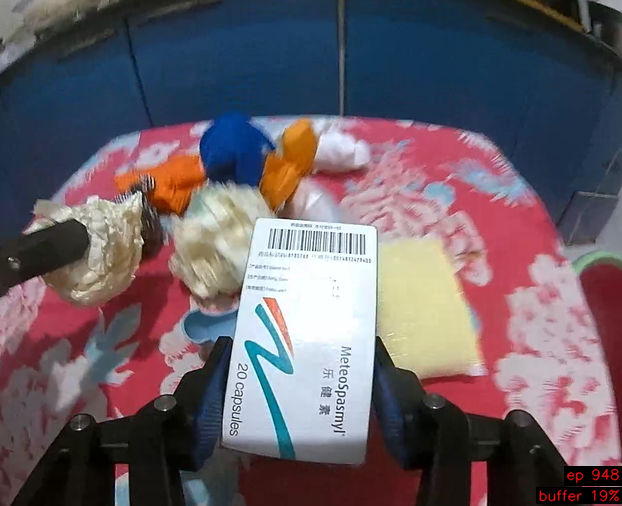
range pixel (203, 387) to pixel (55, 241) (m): 0.084
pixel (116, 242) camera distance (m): 0.116
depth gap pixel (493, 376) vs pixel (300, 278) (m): 0.023
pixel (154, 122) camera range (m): 0.501
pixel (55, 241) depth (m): 0.090
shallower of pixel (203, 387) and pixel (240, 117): pixel (203, 387)
